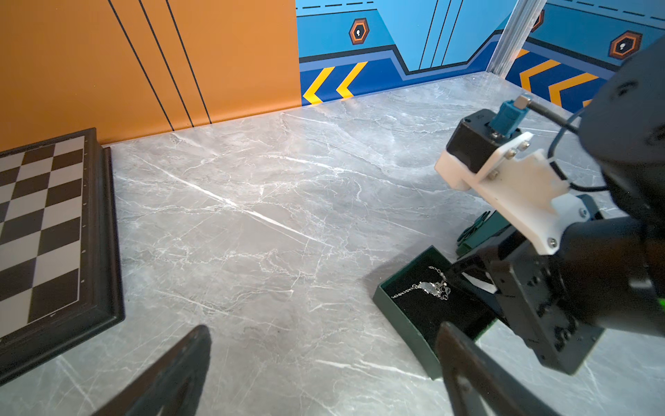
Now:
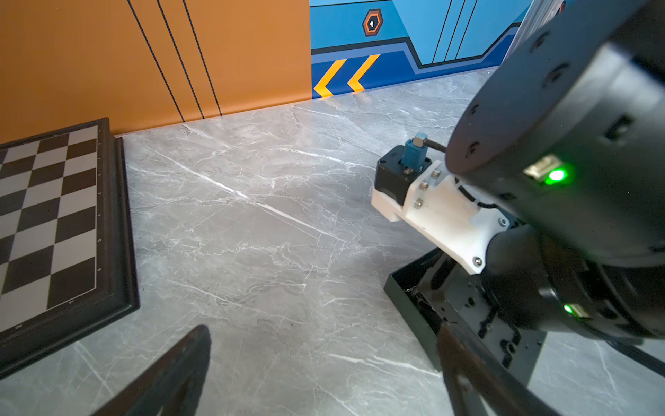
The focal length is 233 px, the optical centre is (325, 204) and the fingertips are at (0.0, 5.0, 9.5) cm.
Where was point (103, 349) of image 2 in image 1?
[86, 362]
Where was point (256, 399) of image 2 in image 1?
[242, 408]
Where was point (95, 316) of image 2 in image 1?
[78, 328]
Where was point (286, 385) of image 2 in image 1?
[273, 393]
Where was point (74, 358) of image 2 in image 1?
[56, 372]
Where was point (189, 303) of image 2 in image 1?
[176, 312]
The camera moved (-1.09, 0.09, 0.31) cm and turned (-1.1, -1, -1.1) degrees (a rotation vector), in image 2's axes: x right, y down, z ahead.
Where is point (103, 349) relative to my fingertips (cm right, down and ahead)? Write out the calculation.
Match in image 1: (86, 362)
Lens distortion: small
Corrected for the turn = (86, 362) rotated by (1.1, 1, 1.1) degrees = (94, 348)
Parallax in x = 94 - 103 = -9 px, too small to triangulate
Estimated depth: about 21.3 cm
Right of the camera: about -20.3 cm
Down from the camera: about 12.5 cm
Offset = (right, down, depth) - fingertips = (-20.3, 12.5, 21.3) - (0.0, 5.0, 9.5) = (-20.3, 7.5, 11.8) cm
Between the fingers? no
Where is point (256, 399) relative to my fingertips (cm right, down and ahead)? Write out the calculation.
Match in image 1: (242, 408)
Lens distortion: small
Corrected for the turn = (242, 408) rotated by (1.1, 1, 1.1) degrees = (244, 397)
Parallax in x = 244 - 256 = -12 px
Pixels from centre = 244 - 325 = -81 px
Depth = (focal length * move right - pixels from centre * move ahead) / parallax = (233 * (-1.09) - (-81) * 0.31) / (-12) = (-253.97 - (-25.11)) / (-12) = -228.86 / (-12) = 19.1 cm
Right of the camera: about -5.6 cm
Down from the camera: about 15.0 cm
Offset = (right, down, depth) - fingertips = (-5.6, 15.0, 19.1) - (0.0, 5.0, 9.5) = (-5.6, 10.0, 9.6) cm
Between the fingers? no
